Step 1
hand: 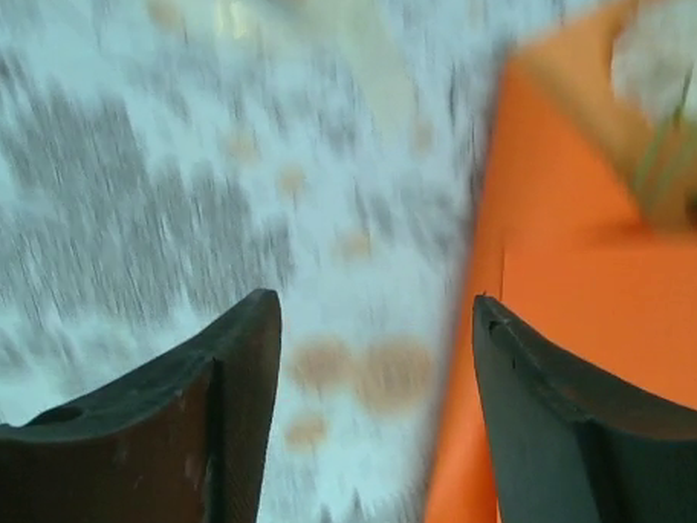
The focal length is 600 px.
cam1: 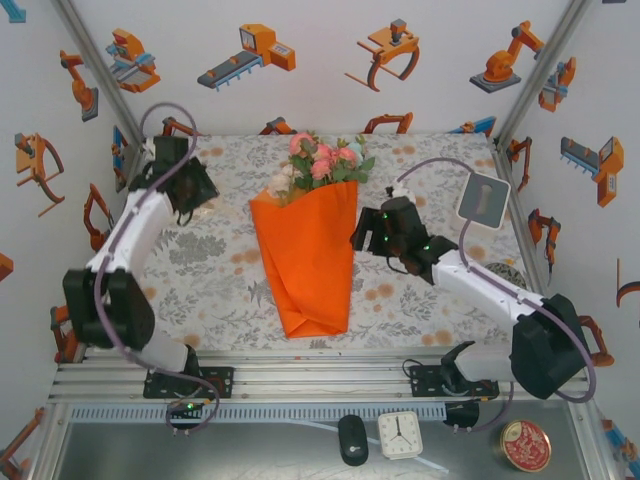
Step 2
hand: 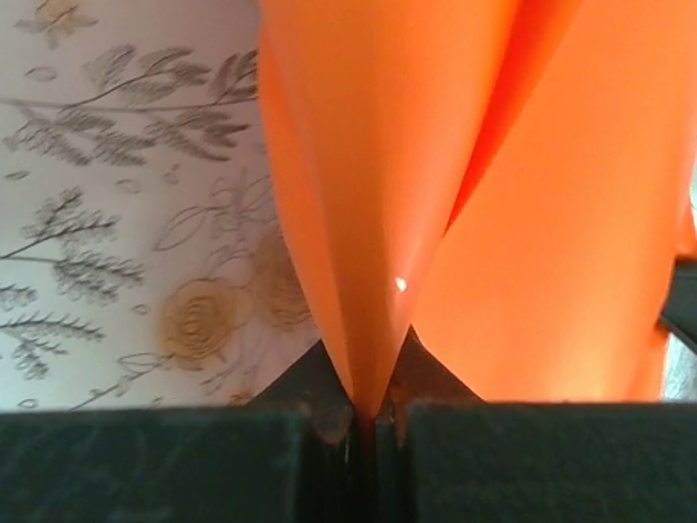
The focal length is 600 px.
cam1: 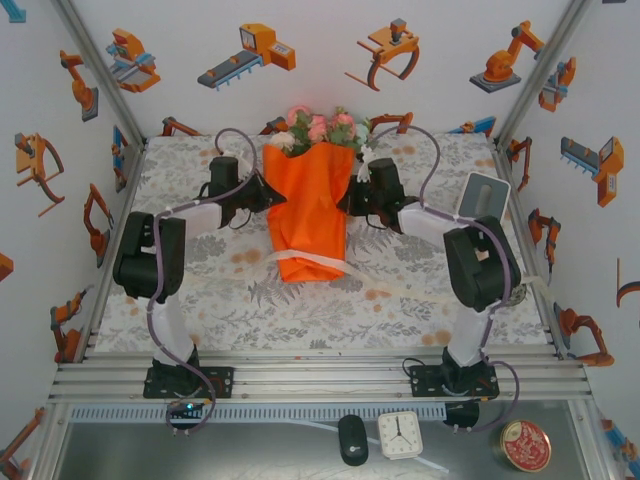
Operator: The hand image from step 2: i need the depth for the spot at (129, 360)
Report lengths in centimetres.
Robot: Maybe 18.1 cm.
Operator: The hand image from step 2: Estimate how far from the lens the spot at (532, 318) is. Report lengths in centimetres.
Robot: Estimated at 21.7 cm.
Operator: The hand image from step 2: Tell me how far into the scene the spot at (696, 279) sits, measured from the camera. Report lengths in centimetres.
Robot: Roughly 23.9 cm.
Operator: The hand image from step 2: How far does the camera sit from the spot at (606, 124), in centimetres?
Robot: Maybe 20.9 cm.
